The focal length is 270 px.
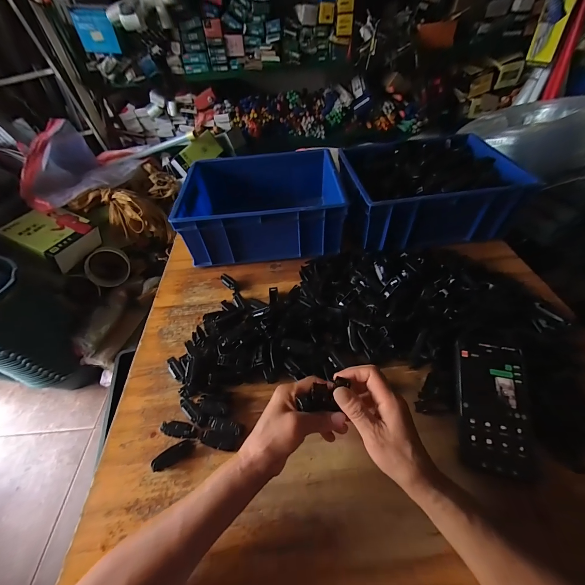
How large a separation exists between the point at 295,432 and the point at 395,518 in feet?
0.538

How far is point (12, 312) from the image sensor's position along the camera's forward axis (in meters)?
0.903

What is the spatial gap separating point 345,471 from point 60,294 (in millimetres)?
1280

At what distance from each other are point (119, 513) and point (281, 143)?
1852 mm

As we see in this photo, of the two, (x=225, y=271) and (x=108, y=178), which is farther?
(x=108, y=178)

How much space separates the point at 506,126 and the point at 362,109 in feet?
3.122

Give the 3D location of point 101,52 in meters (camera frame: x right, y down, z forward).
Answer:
(-0.916, -1.150, 1.294)

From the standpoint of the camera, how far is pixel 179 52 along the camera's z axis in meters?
1.378

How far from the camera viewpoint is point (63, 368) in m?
1.109

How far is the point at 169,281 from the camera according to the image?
1.893 ft

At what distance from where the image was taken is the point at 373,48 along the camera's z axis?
1318mm

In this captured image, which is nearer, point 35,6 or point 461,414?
point 461,414

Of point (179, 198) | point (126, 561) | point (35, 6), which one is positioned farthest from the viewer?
point (35, 6)

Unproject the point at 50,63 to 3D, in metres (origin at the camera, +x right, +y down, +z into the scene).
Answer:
(-1.162, -1.101, 1.296)

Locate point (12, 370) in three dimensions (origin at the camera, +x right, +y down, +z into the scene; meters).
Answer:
(-1.076, 0.300, 1.036)

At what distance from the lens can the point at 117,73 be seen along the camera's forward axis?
4.711 ft

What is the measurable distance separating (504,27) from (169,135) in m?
1.878

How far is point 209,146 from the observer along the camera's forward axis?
1417 mm

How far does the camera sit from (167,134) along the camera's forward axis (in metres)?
1.707

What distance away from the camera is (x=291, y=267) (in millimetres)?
577

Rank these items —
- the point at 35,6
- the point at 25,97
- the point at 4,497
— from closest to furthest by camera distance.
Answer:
the point at 4,497, the point at 35,6, the point at 25,97

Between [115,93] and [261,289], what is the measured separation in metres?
1.820

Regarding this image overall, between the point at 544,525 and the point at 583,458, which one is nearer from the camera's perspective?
the point at 544,525
